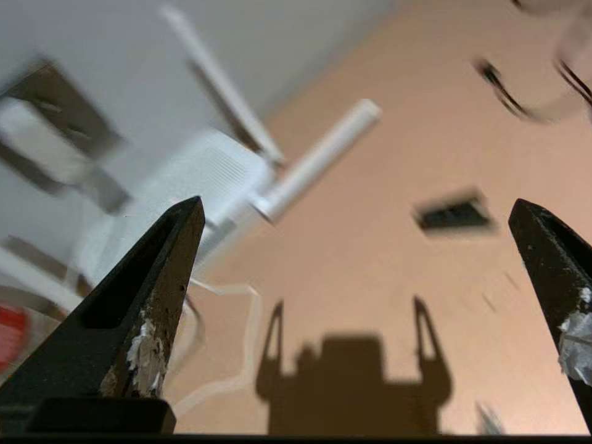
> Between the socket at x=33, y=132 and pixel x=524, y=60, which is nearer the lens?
the socket at x=33, y=132
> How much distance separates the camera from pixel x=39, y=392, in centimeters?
approximately 6.3 cm
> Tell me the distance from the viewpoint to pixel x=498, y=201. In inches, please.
approximately 13.2 in
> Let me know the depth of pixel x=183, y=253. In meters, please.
approximately 0.105 m
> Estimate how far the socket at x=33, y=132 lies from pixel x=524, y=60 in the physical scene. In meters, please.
approximately 0.460 m
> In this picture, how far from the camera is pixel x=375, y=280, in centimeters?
approximately 34.6 cm
